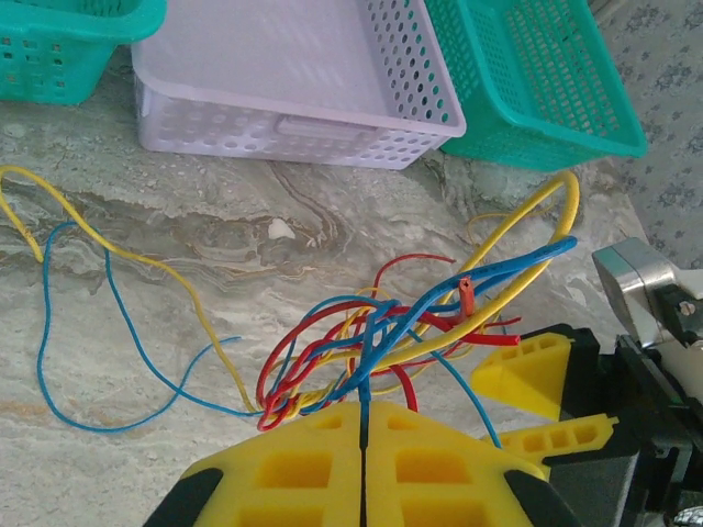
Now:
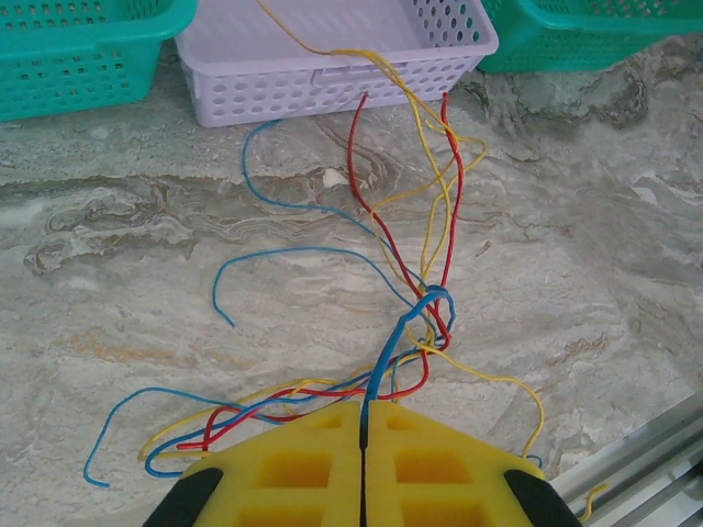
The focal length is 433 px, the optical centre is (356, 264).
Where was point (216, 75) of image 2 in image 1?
[171, 96]
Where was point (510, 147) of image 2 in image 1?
[461, 229]
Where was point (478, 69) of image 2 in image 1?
[440, 149]
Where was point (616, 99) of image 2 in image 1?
[558, 202]
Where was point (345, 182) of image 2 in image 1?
[292, 236]
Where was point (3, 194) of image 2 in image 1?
out of view
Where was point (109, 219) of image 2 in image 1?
[1, 230]
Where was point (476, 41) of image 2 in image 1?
[444, 122]
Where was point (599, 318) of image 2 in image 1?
[528, 415]
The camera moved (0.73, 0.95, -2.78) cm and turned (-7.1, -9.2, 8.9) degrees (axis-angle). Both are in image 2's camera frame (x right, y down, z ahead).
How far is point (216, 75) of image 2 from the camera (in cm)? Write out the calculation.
Match in image 1: (171, 96)
Lens distortion: small
With the camera's turn undone = (171, 96) rotated by (7.1, 9.2, -8.9) degrees = (214, 69)
Disparity in y = 69 - 75 = -6 px, too small to triangulate
Depth ≈ 26.9 cm
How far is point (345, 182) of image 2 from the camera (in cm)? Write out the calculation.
Match in image 1: (292, 236)
Lens distortion: small
With the camera's turn undone = (292, 236) rotated by (7.1, 9.2, -8.9) degrees = (354, 187)
Disparity in x = 354 - 345 = 9 px, too small to triangulate
Depth ≈ 36.7 cm
